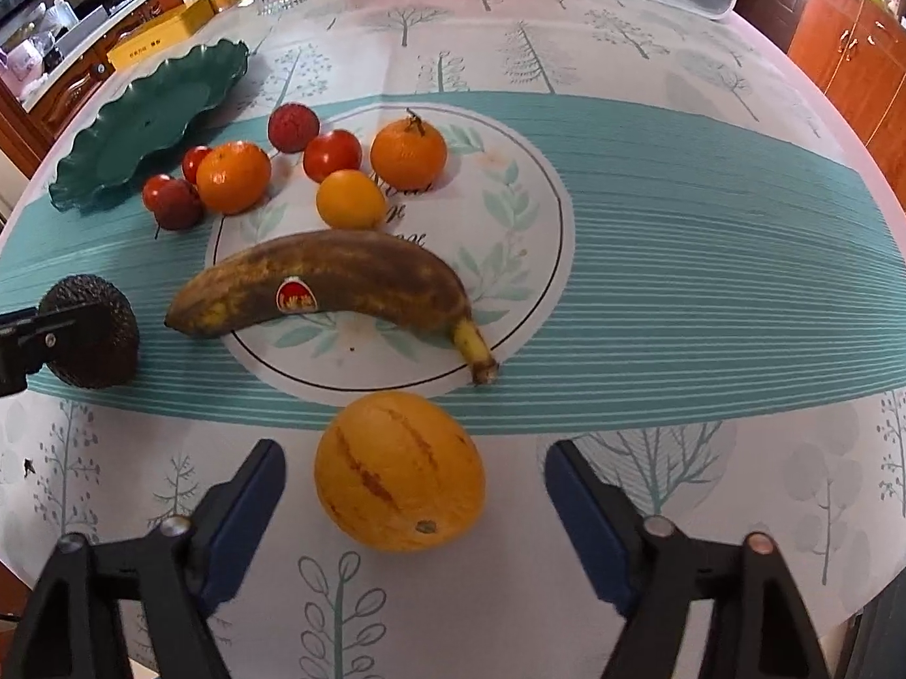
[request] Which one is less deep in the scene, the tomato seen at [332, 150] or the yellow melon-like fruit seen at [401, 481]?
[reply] The yellow melon-like fruit.
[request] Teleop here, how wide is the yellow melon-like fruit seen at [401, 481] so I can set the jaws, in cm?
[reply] About 5.0 centimeters.
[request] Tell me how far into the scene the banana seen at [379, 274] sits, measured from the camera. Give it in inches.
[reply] About 6.0 inches.
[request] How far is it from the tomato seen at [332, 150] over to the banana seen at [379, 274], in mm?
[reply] About 91 millimeters.
